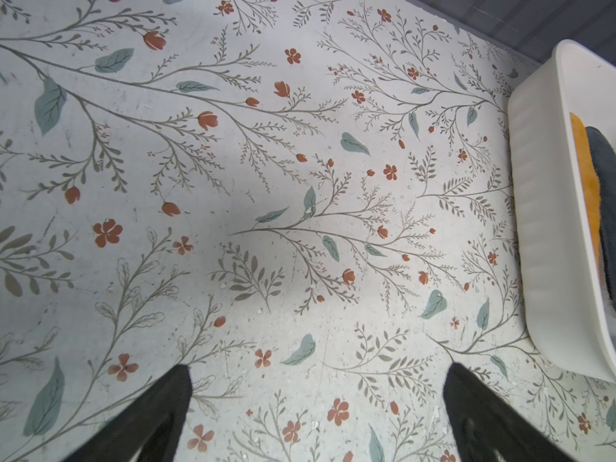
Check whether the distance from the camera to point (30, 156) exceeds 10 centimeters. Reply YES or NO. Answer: YES.
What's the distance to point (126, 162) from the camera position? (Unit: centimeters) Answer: Maybe 18.8 centimeters.
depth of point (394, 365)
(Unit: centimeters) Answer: Maybe 21.2 centimeters.
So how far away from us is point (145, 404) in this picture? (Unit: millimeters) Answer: Somewhere near 76 millimeters.
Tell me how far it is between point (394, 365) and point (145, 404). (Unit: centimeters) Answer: Around 18.9 centimeters.
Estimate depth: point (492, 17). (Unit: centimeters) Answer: It's 38.6 centimeters away.
